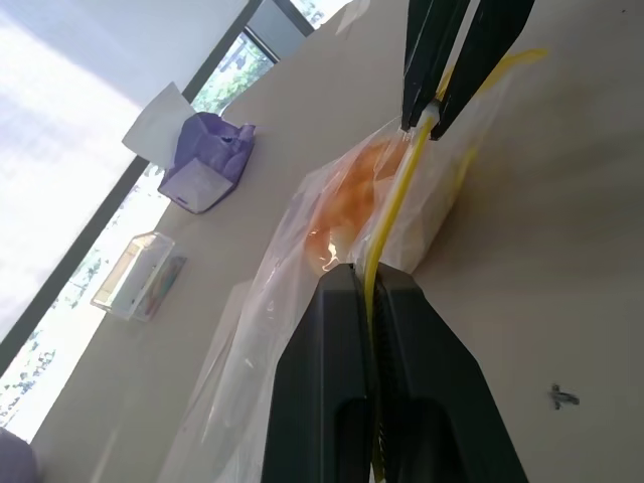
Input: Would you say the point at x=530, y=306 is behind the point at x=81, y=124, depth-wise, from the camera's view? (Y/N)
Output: N
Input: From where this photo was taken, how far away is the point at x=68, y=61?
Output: Approx. 76.2 centimeters
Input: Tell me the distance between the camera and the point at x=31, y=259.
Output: Approx. 70.1 centimeters
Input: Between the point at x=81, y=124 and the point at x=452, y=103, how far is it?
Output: Approx. 84.9 centimeters
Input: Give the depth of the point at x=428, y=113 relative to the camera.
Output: Approx. 12.0 centimeters
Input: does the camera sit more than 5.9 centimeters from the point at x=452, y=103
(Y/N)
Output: Y
